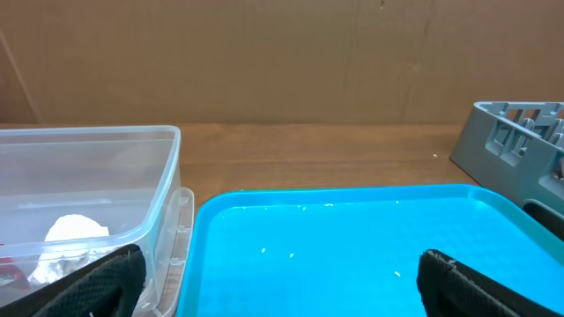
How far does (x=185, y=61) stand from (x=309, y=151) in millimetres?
297

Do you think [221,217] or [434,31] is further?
[434,31]

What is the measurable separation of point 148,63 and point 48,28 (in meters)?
0.18

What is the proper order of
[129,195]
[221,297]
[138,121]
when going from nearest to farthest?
[221,297] → [129,195] → [138,121]

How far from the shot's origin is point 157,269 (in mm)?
257

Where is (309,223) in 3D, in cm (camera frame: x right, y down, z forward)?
(3.3, 7.8, 34.9)

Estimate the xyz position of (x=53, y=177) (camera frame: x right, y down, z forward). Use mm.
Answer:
(-283, 22, 349)

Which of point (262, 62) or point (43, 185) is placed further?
point (262, 62)

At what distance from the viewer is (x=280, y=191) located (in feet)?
1.25

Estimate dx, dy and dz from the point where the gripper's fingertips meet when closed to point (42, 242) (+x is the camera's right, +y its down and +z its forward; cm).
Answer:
(-15.2, 1.9, 8.5)

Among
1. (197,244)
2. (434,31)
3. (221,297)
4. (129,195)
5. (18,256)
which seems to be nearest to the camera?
(18,256)

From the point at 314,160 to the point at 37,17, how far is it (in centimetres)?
55.2

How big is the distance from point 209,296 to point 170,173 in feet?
0.38

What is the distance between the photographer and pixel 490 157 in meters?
0.43

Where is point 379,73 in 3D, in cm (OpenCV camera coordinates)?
(19.8, -17.6, 58.5)

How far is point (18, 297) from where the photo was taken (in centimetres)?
20.2

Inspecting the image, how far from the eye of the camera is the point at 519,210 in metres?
0.36

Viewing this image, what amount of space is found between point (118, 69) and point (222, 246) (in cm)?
44.5

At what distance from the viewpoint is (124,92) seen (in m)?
0.58

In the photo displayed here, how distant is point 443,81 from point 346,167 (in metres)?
0.33

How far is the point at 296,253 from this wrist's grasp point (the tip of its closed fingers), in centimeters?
22.4

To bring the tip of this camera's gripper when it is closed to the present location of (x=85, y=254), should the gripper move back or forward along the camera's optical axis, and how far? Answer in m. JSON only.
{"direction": "forward", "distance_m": 0.089}

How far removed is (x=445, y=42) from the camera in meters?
0.56

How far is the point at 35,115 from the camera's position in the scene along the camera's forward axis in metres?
0.59

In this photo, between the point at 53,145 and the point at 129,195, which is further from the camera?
the point at 129,195

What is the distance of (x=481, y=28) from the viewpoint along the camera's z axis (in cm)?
55.4

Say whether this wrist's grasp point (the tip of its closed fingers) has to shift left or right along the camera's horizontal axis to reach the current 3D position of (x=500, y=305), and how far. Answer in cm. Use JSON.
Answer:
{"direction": "right", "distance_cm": 4.8}
